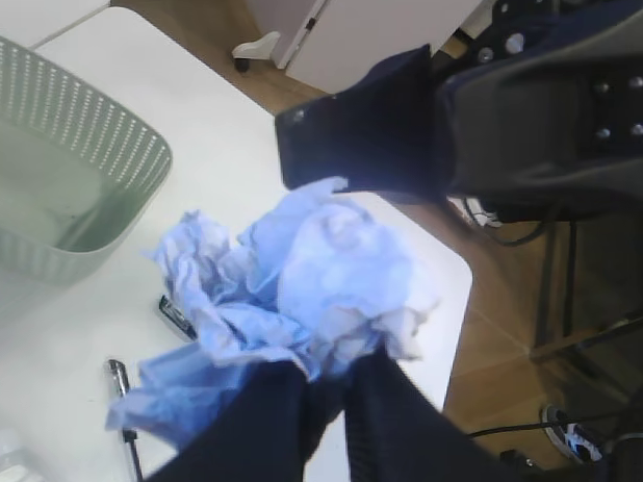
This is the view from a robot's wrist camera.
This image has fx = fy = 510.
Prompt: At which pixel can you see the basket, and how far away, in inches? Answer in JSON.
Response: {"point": [77, 149], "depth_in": 20}

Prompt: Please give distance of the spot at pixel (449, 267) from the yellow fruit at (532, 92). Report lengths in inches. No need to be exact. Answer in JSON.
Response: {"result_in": null}

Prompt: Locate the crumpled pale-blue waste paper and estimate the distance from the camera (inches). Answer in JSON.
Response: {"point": [317, 275], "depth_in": 4}

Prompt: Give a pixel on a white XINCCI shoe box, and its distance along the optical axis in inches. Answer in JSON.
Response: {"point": null, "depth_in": null}

